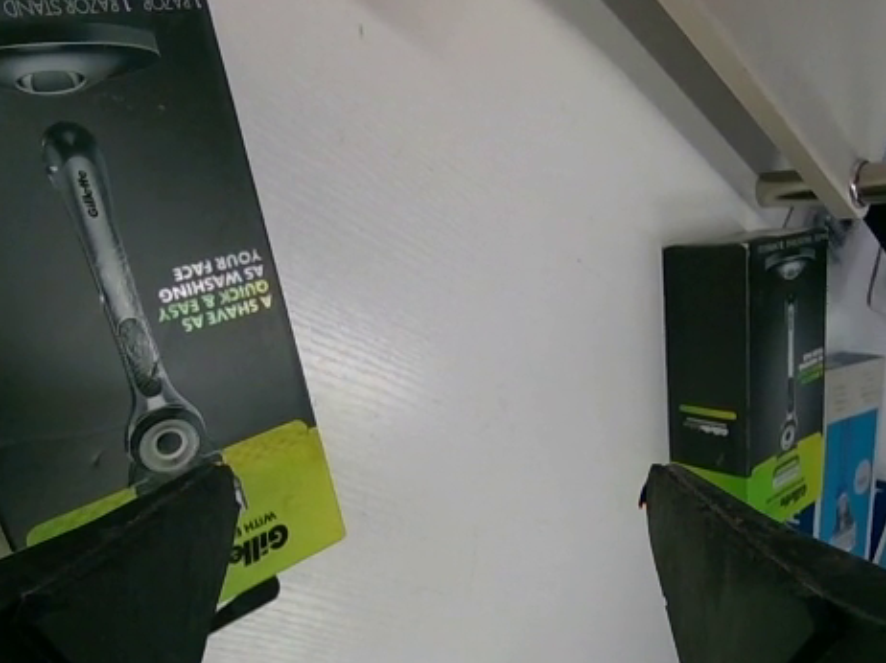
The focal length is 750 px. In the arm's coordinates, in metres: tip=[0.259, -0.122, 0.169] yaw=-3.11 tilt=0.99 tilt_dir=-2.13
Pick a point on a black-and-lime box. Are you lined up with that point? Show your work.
Black-and-lime box: pixel (52, 175)
Going straight down, the gripper lands at: (226, 420)
Error right in the picture ≈ -0.045 m
Error up in the picture ≈ 0.069 m
Picture right, in the arm's axes = (cos(yaw), sin(yaw)) = (cos(-3.11), sin(-3.11)) = (-1.000, -0.032)
Picture up, in the arm's axes = (-sin(yaw), cos(yaw)) = (0.032, -1.000)
Move = error right × picture right + error up × picture up = -0.045 × (-1.000, -0.032) + 0.069 × (0.032, -1.000) = (0.047, -0.068) m
Target = tip + move = (0.259, -0.122) + (0.047, -0.068) = (0.306, -0.190) m
Distance to move = √(0.047² + (-0.068)²) = 0.083 m
Lined up (within 0.02 m)? 0.083 ≥ 0.02, so no
